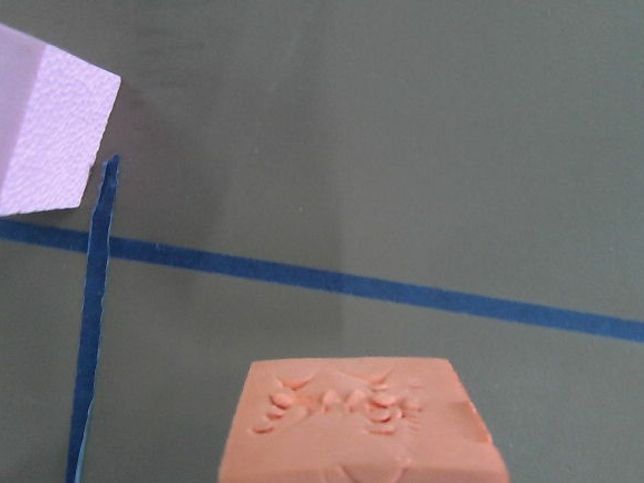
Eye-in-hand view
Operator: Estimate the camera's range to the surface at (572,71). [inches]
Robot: ~8.7 inches.
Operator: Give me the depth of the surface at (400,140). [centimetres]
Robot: ~22.6 centimetres.
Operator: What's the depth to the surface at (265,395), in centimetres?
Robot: ~13.1 centimetres.
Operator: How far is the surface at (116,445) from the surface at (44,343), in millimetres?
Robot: ~59 millimetres.
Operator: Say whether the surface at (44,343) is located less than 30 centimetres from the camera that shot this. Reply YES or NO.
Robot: YES.
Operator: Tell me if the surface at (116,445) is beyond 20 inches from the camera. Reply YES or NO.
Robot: NO.
